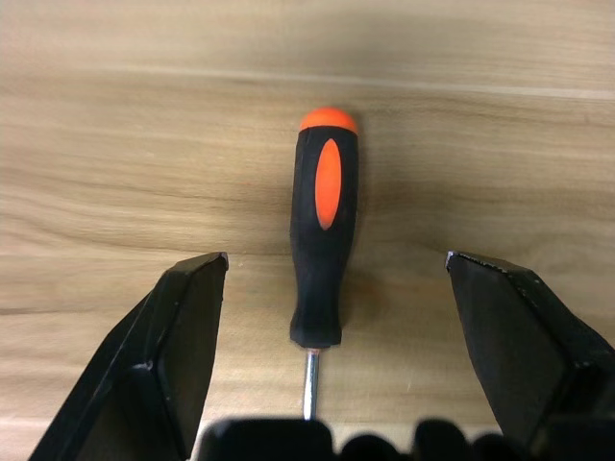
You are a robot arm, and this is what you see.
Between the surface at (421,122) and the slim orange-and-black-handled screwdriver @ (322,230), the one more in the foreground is the slim orange-and-black-handled screwdriver @ (322,230).
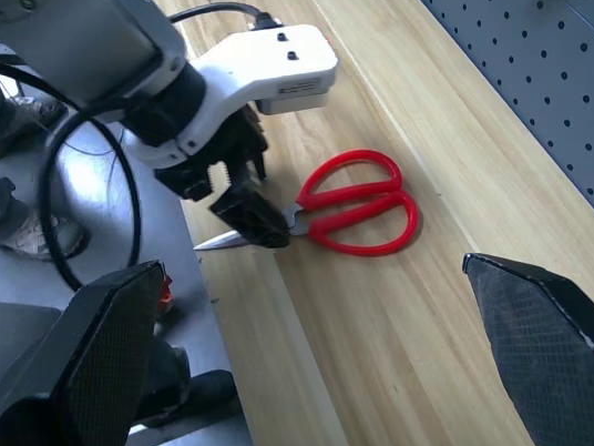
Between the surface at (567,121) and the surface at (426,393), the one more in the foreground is the surface at (426,393).
